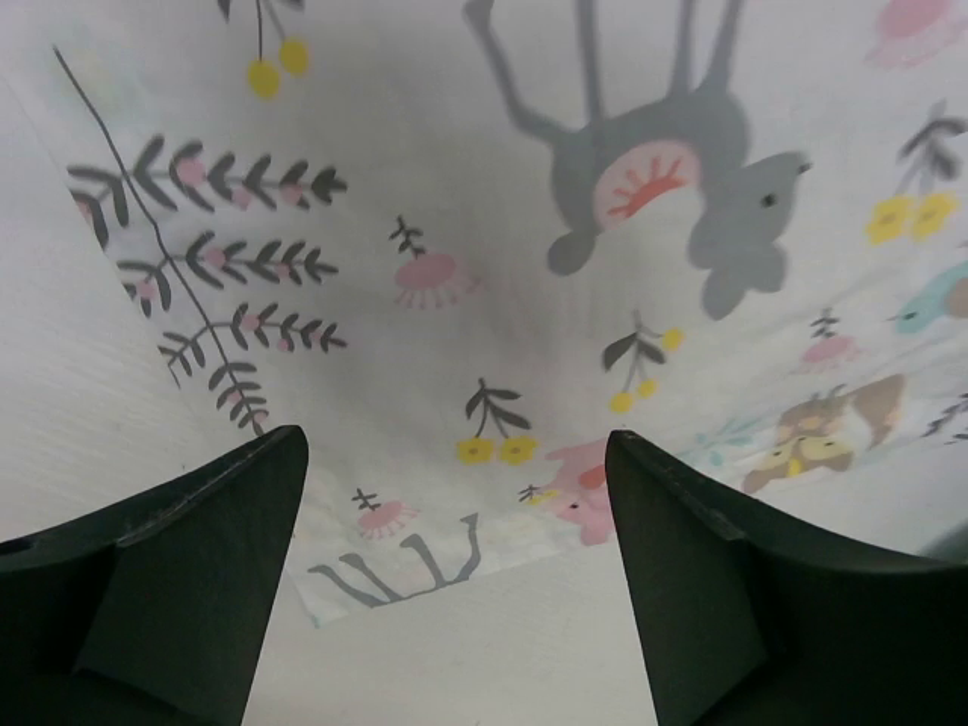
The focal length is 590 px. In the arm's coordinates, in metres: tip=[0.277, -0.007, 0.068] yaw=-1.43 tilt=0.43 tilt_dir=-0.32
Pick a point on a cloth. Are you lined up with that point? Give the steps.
Cloth: pixel (475, 238)
Spot straight below the gripper: (430, 349)
Offset right in the picture ~ 0.014 m
Offset up in the picture ~ 0.036 m
Picture right, in the arm's axes = (cos(yaw), sin(yaw)) = (cos(-1.43), sin(-1.43)) = (0.140, -0.990)
Picture up, in the arm's axes = (-sin(yaw), cos(yaw)) = (0.990, 0.140)
Move = offset right * picture right + offset up * picture up = 0.014 * (0.140, -0.990) + 0.036 * (0.990, 0.140) = (0.038, -0.009) m
New position = tip + move = (0.277, -0.007) + (0.038, -0.009) = (0.315, -0.016) m
Length of the move = sqrt(0.038**2 + (-0.009)**2) = 0.039 m
Lined up (within 0.02 m)? 0.039 >= 0.02, so no
